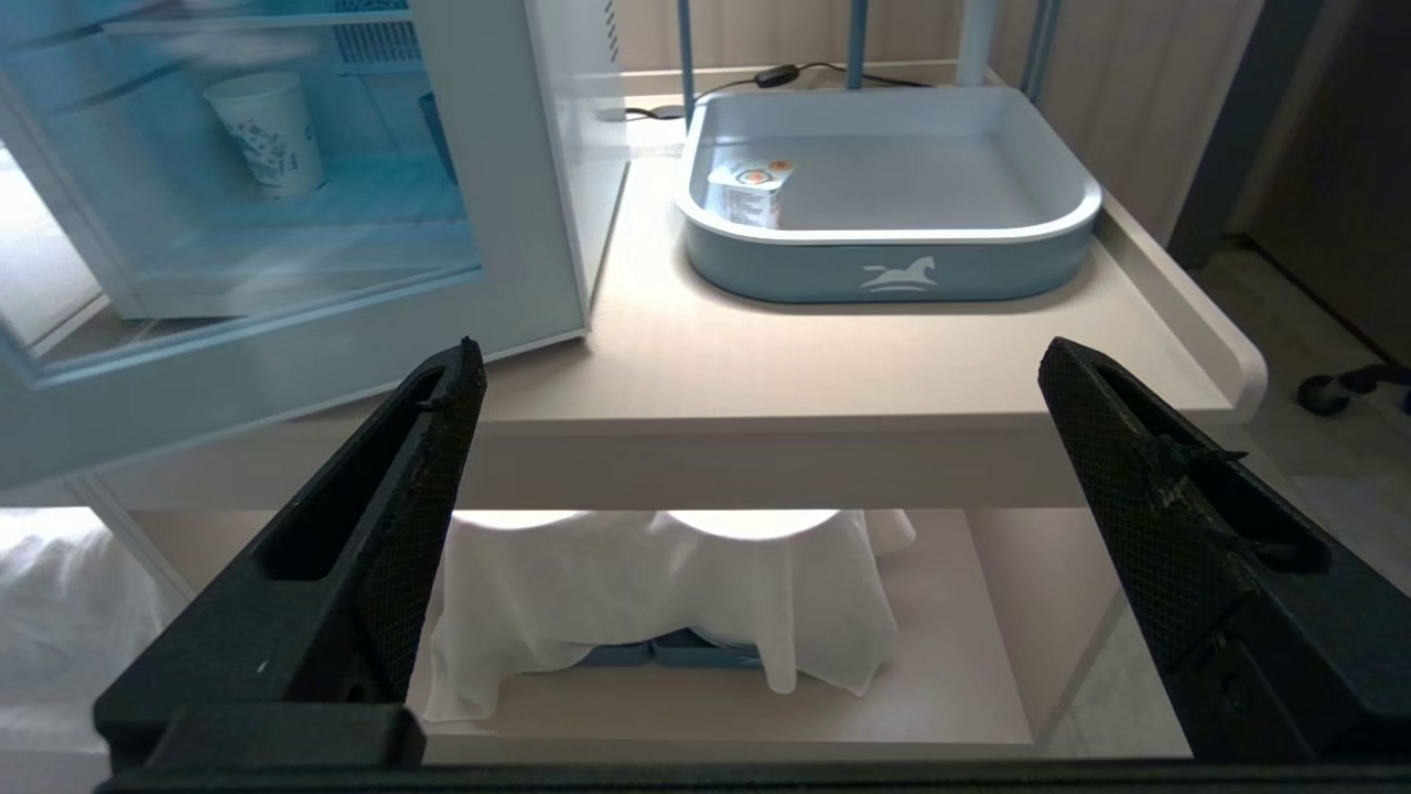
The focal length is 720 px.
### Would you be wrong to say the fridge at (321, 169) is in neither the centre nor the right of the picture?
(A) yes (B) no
B

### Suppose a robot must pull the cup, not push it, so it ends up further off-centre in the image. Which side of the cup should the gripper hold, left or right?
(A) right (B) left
B

